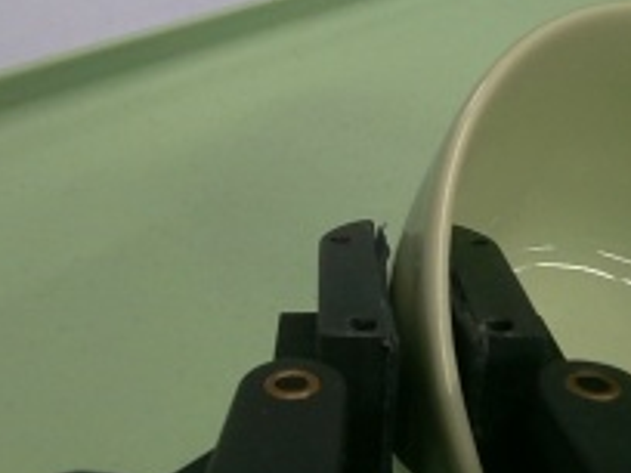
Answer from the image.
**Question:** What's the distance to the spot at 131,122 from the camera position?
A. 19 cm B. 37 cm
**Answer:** A. 19 cm

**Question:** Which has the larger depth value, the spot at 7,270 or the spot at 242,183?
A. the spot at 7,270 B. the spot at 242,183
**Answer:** B. the spot at 242,183

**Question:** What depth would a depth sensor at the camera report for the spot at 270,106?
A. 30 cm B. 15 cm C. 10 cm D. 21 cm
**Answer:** D. 21 cm

